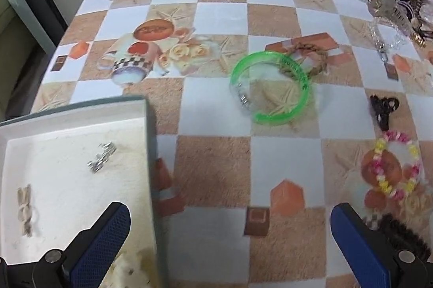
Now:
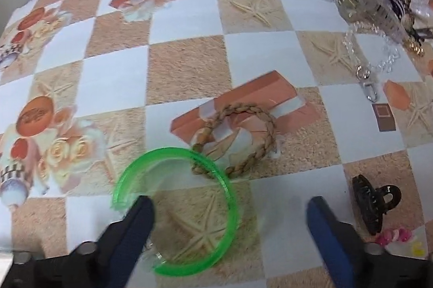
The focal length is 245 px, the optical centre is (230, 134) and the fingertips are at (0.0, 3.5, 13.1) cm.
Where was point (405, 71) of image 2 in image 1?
[409, 51]
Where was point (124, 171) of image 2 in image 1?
[236, 65]
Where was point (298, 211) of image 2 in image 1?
[339, 104]
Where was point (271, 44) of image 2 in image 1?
[324, 19]
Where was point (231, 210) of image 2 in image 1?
[304, 91]
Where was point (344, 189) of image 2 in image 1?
[365, 100]
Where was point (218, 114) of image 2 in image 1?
[294, 46]
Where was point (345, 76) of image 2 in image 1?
[368, 44]
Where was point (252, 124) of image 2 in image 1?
[313, 56]
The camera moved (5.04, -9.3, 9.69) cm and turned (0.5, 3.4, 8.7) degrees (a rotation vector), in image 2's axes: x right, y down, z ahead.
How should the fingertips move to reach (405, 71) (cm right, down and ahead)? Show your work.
In image 1: (409, 51)
Lens distortion: too large to triangulate
Depth ≈ 19.4 cm
Right of the camera ≈ 17.7 cm
Down from the camera ≈ -6.4 cm
Offset = (right, down, depth) − fingertips = (17.7, -6.4, 19.4) − (0.0, 3.5, 13.1) = (17.7, -9.9, 6.3) cm
Would the fingertips close on that exact spot? no
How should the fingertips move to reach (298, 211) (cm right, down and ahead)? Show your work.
In image 1: (339, 104)
Lens distortion: too large to triangulate
Depth ≈ 14.4 cm
Right of the camera ≈ 4.3 cm
Down from the camera ≈ 4.9 cm
Offset = (right, down, depth) − fingertips = (4.3, 4.9, 14.4) − (0.0, 3.5, 13.1) = (4.3, 1.4, 1.3) cm
Would the fingertips close on that exact spot? maybe
